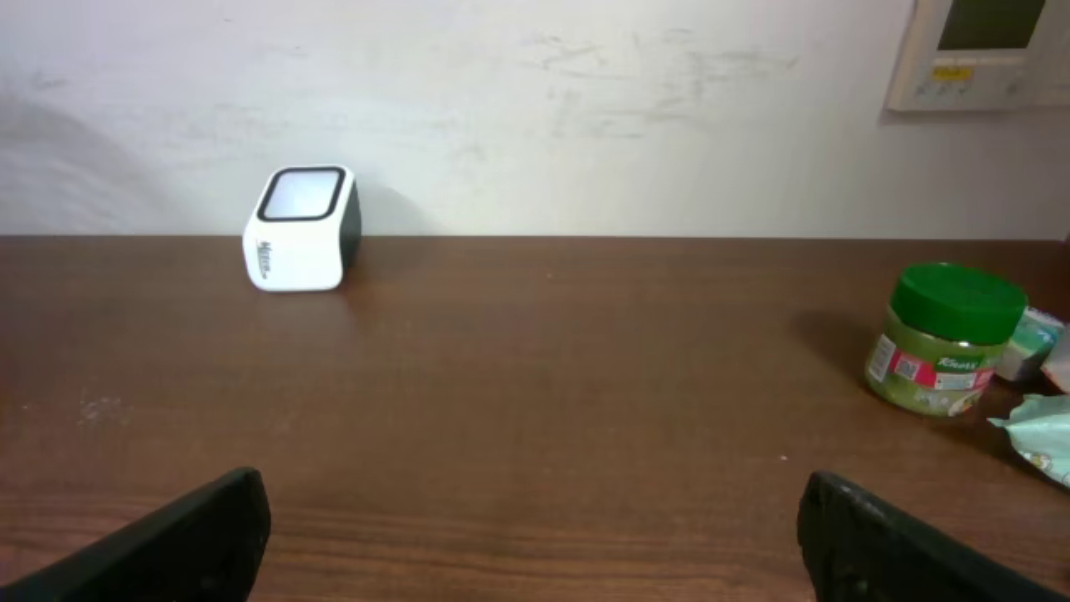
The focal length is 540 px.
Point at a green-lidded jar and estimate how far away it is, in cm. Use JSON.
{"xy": [957, 308], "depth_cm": 31.6}
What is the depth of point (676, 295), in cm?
50.6
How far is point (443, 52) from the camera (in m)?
0.544
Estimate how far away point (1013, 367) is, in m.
0.380
